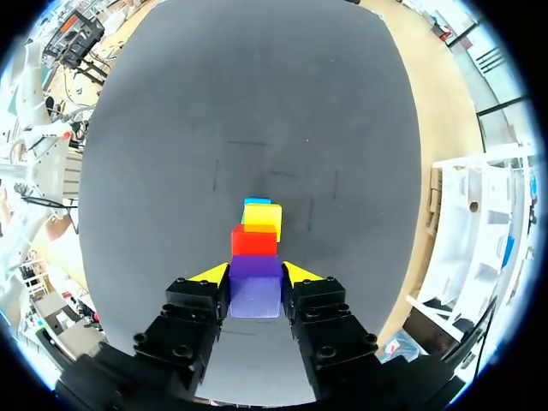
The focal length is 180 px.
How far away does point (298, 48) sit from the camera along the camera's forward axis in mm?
223

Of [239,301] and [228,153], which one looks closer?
[239,301]

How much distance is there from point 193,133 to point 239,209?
12.7 centimetres

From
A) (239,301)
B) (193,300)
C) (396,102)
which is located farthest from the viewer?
(396,102)

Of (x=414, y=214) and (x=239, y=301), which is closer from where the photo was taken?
(x=239, y=301)

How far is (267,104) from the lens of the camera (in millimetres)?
229

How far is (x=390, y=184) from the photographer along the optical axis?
226 millimetres

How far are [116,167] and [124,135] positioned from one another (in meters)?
0.057

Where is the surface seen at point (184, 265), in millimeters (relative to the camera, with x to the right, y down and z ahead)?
(-116, 98, 237)

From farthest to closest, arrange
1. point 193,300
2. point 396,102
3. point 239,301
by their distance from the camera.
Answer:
1. point 396,102
2. point 239,301
3. point 193,300

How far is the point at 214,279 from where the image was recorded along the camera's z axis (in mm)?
90

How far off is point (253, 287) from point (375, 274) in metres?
0.238

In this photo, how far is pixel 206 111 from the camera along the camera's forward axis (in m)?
0.231

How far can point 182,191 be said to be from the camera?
23.4cm

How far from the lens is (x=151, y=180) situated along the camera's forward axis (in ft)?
0.771

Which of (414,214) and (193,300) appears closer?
(193,300)

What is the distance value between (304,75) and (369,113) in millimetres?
117

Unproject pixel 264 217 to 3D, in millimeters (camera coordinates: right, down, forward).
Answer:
(1, 14, 145)

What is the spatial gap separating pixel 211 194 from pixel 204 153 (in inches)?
2.26

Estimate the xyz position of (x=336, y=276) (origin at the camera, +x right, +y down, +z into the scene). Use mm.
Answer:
(107, 113, 232)

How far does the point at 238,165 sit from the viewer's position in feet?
0.761

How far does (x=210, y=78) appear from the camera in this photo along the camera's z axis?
22.9 centimetres

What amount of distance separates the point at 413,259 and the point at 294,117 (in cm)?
31.3
